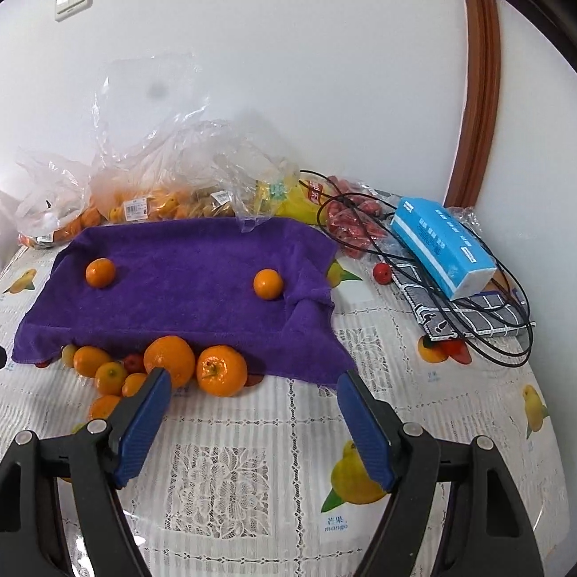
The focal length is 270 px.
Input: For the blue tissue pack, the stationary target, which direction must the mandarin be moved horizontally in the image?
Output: right
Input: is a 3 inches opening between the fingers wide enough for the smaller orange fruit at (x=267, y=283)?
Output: Yes.
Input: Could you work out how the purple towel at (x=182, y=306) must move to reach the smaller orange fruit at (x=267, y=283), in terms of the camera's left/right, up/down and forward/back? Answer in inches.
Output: 3.7 to the right, 0.9 up, 0.5 back
